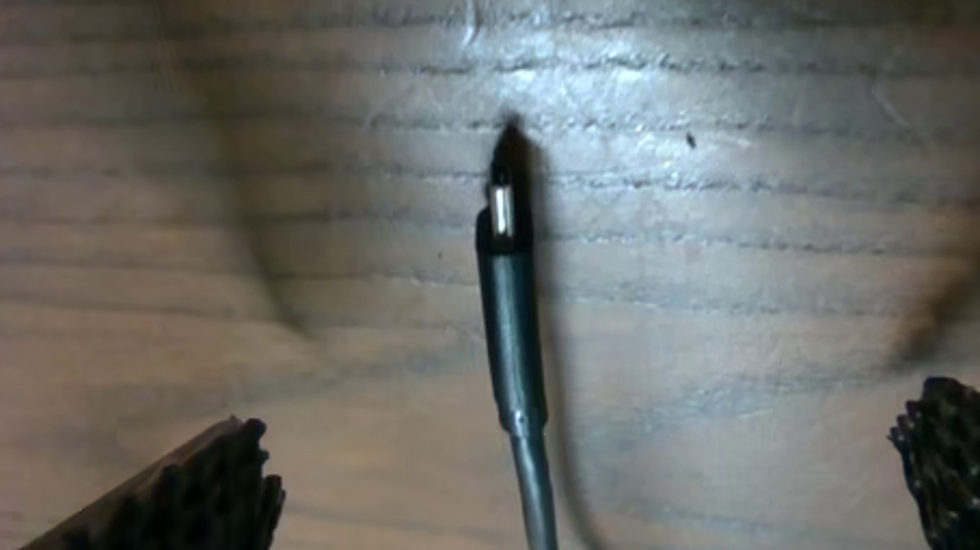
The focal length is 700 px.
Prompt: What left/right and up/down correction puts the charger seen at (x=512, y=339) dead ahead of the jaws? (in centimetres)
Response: Left by 0.5 cm and up by 2.2 cm

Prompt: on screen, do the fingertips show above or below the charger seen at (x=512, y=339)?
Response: Below

